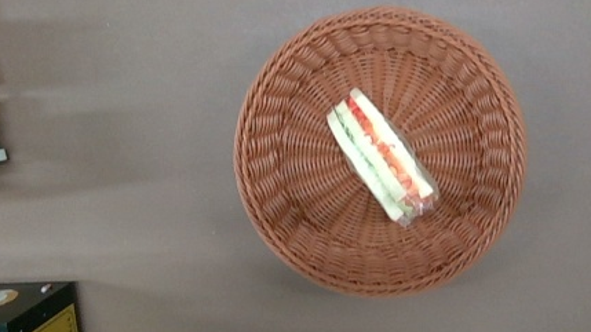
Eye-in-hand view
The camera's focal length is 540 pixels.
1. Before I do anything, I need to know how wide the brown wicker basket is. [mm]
288
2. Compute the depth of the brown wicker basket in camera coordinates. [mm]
562
